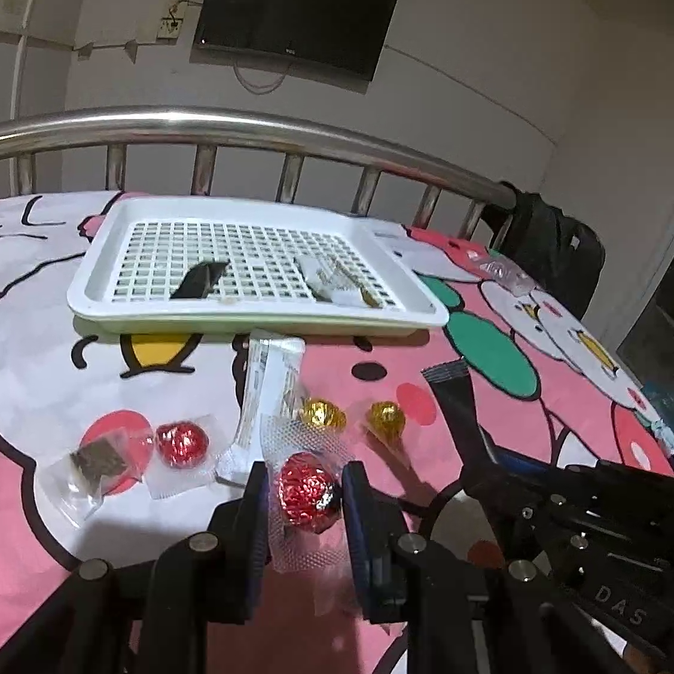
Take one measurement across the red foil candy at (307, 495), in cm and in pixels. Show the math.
Actual size ≈ 2.9 cm
Opposite edges: (302, 452), (312, 532)
Size in the image = √((312 - 302)² + (532 - 452)²) = 81 px
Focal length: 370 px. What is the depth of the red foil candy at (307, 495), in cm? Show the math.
Depth = focal length · actual size / size in the image = 370 · 2.9 / 81 = 13.2 cm
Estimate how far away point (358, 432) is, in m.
0.238
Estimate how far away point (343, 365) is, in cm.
28.5
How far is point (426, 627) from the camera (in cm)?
5.3
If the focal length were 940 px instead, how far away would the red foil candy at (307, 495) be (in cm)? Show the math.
Depth = focal length · actual size / size in the image = 940 · 2.9 / 81 = 33.7 cm
